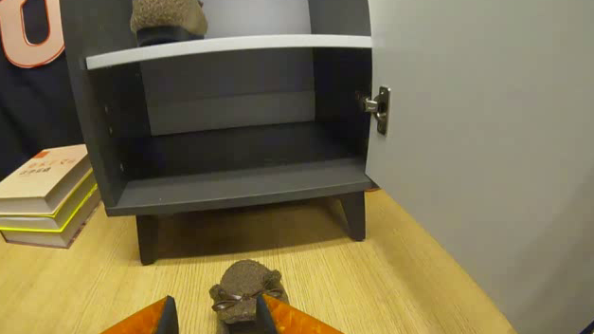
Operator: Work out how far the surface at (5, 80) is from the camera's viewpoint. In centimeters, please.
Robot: 57 centimeters
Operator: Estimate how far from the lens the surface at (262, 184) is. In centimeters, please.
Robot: 37 centimeters
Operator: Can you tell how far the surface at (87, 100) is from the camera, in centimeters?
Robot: 26 centimeters
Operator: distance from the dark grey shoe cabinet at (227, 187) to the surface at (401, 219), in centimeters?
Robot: 28 centimeters
